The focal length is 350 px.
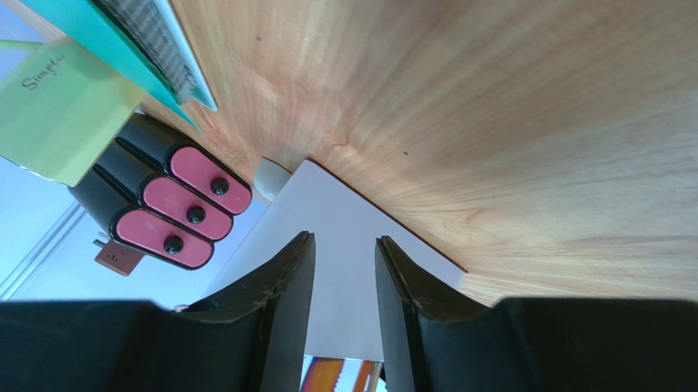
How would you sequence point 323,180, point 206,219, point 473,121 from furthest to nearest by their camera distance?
point 206,219, point 323,180, point 473,121

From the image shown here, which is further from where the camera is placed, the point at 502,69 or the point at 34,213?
the point at 34,213

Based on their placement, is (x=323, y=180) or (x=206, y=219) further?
(x=206, y=219)

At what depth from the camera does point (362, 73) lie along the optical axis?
10.8 centimetres

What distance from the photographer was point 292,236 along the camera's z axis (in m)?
0.22

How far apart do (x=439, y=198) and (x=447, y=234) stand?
51 mm

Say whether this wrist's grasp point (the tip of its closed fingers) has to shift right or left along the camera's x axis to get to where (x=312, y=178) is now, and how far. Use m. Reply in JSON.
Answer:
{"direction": "left", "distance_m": 0.020}

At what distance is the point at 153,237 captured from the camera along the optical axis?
21.37 inches

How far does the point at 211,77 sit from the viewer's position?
201 millimetres

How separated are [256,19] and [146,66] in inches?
2.63

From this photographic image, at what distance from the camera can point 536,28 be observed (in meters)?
0.06

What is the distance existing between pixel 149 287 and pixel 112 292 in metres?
0.09

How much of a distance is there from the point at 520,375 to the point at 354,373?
8.48 inches

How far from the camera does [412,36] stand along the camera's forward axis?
3.21 inches

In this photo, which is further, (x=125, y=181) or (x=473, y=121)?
(x=125, y=181)

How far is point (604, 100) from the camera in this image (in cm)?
6.7

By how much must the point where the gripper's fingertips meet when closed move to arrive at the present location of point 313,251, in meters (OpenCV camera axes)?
(-0.012, 0.005, -0.010)

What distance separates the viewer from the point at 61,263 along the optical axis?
855mm

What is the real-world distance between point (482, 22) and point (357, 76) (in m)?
0.05

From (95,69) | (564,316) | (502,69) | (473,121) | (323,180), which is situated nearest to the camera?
(564,316)

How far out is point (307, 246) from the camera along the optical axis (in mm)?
124

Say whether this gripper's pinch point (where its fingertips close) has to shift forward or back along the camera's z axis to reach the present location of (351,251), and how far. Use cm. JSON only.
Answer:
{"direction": "forward", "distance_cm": 8.1}

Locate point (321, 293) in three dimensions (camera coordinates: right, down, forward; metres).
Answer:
(-0.015, 0.063, 0.223)

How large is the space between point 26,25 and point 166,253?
0.38 metres

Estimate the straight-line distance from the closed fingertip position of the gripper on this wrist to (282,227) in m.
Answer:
0.08

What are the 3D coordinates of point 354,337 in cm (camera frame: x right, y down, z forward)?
(0.7, 9.2, 22.6)

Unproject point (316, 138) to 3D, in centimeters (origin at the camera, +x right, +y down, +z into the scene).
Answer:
(-1.5, -3.0, 18.9)
